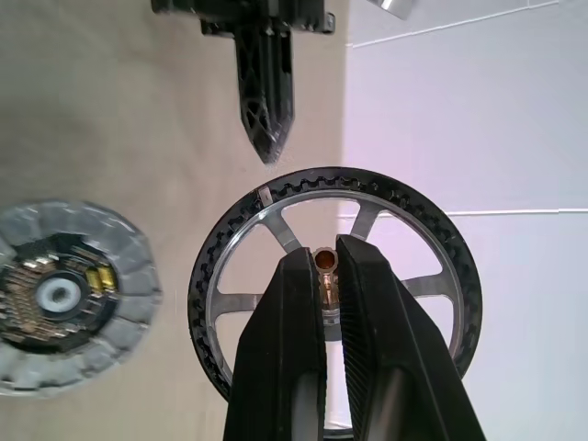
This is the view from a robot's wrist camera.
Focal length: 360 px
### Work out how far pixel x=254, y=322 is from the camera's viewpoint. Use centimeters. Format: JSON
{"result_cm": 6.8}

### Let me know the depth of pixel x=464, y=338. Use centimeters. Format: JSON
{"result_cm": 10.7}

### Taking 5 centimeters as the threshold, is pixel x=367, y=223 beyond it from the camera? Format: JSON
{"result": true}

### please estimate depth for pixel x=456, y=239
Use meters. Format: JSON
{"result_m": 0.105}

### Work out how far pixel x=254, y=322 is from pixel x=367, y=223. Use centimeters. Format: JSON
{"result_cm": 6.0}

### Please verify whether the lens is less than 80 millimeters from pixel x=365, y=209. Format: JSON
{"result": false}

